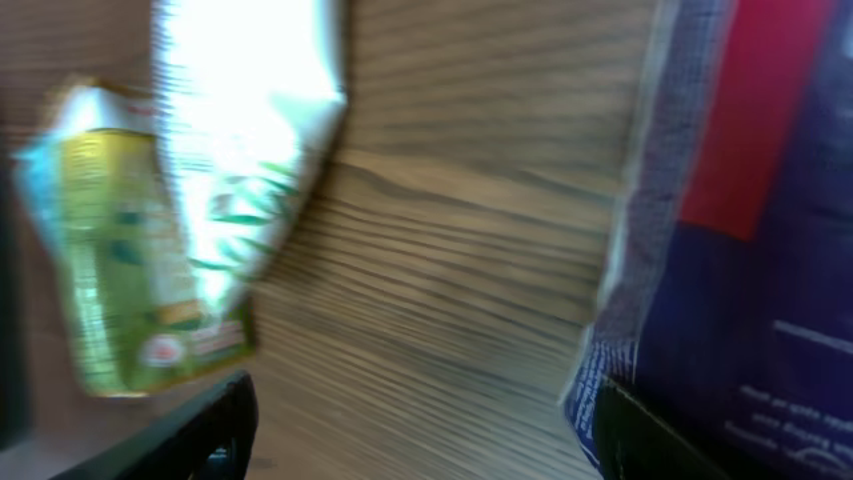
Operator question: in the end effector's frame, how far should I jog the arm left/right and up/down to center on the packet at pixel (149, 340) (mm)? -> 115 millimeters to the left; 43 millimeters down
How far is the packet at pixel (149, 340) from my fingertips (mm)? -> 143 millimeters
